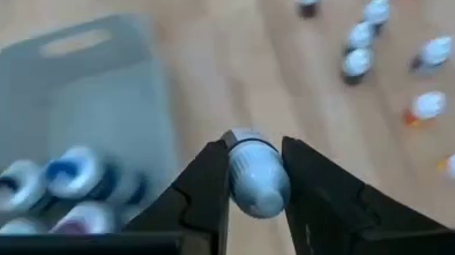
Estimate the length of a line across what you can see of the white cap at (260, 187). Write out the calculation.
Physical size ≈ 2.1 cm
Endpoints: (256, 139), (263, 218)
Apparent size = sqrt((263 - 256)^2 + (218 - 139)^2) = 79 px
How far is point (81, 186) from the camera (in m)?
0.23
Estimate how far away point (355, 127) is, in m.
0.31
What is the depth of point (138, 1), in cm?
38.7
